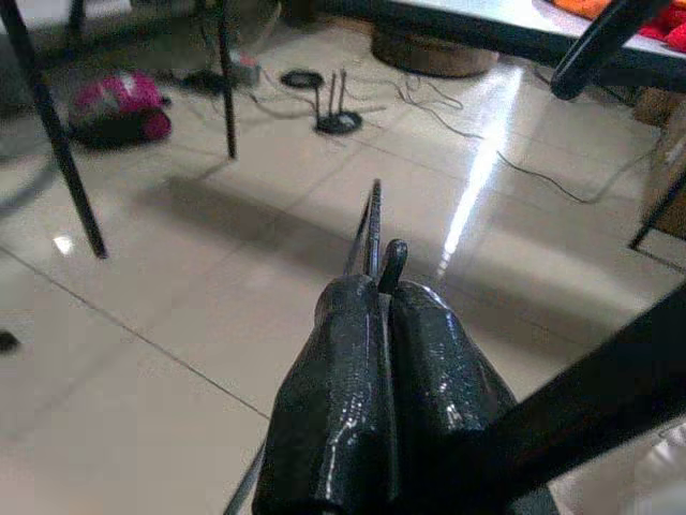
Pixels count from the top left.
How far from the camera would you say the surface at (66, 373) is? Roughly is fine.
It's about 85 cm away.
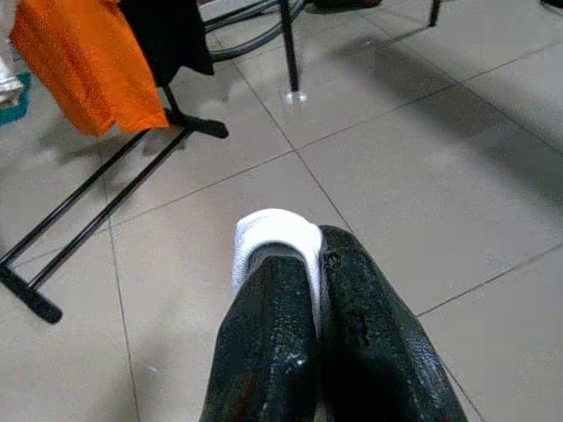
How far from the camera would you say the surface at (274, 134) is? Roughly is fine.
It's about 112 cm away.
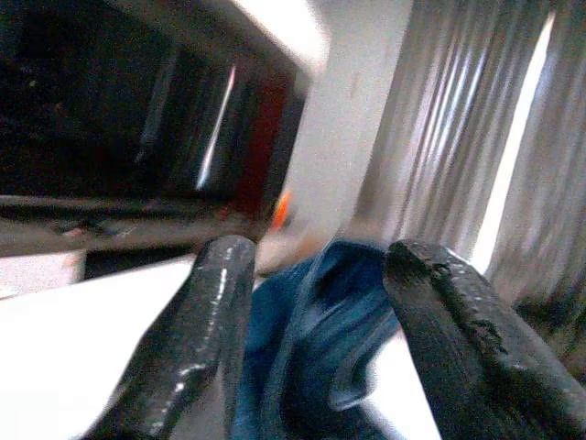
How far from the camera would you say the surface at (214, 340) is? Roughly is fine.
It's about 6 cm away.
